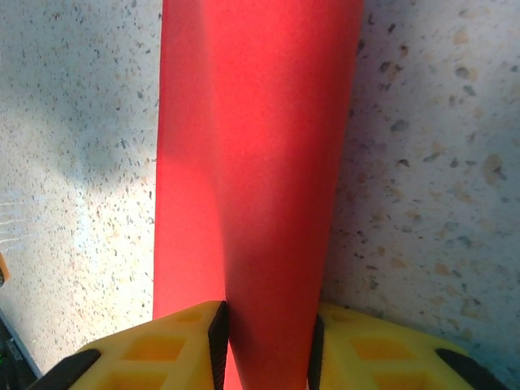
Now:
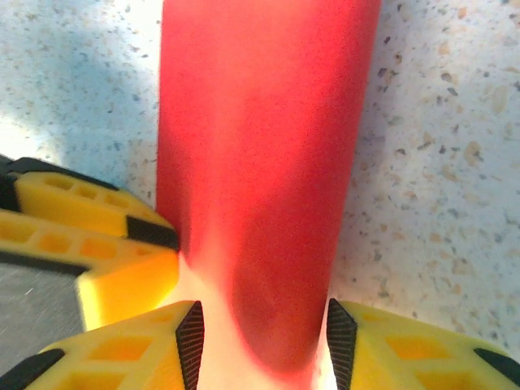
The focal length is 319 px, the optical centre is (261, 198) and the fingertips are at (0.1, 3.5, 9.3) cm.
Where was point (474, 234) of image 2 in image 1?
[489, 268]
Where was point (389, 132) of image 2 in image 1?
[391, 138]
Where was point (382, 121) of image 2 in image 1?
[383, 125]
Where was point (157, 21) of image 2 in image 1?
[159, 14]
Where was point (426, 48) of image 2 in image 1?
[439, 36]
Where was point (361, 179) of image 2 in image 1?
[358, 192]
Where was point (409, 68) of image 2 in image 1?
[416, 62]
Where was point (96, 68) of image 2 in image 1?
[106, 65]
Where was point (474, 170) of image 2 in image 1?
[493, 190]
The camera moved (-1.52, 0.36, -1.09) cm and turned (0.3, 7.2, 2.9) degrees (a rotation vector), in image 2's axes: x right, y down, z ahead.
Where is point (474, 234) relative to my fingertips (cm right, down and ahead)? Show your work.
In image 1: (489, 268)
Lens distortion: small
With the camera's turn undone = (489, 268) rotated by (-0.3, -7.2, -2.9) degrees = (436, 255)
Shift in x = 436 - 474 = -38 px
Pixels from centre = 436 - 261 = 175 px
Depth = (focal length × move right - pixels from centre × move ahead) / shift = (319 × (-1.52) - 175 × (-1.09)) / (-38) = (-484.88 - (-190.75)) / (-38) = -294.13 / (-38) = 7.7 cm
Right of the camera = (x - centre x) × depth / focal length = (474 - 261) × 7.7 / 319 = 5.1 cm
Down from the camera = (y - centre y) × depth / focal length = (234 - 198) × 7.7 / 319 = 0.9 cm
From the fingertips = (right, down, depth) - fingertips = (5.1, 0.9, 7.7) - (0.1, 3.5, 9.3) = (5.0, -2.6, -1.6) cm
Would closing now pinch that exact spot? no
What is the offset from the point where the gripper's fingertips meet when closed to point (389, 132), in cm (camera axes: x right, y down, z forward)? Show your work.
In image 1: (391, 138)
Lens distortion: small
With the camera's turn undone = (391, 138) rotated by (-0.3, -7.2, -2.9) degrees = (343, 137)
Shift in x = 343 - 389 = -46 px
Pixels from centre = 343 - 261 = 82 px
Depth = (focal length × move right - pixels from centre × move ahead) / shift = (319 × (-1.52) - 82 × (-1.09)) / (-46) = (-484.88 - (-89.38)) / (-46) = -395.5 / (-46) = 8.6 cm
Right of the camera = (x - centre x) × depth / focal length = (389 - 261) × 8.6 / 319 = 3.5 cm
Down from the camera = (y - centre y) × depth / focal length = (132 - 198) × 8.6 / 319 = -1.8 cm
From the fingertips = (right, down, depth) - fingertips = (3.5, -1.8, 8.6) - (0.1, 3.5, 9.3) = (3.4, -5.3, -0.7) cm
Would closing now pinch that exact spot? no
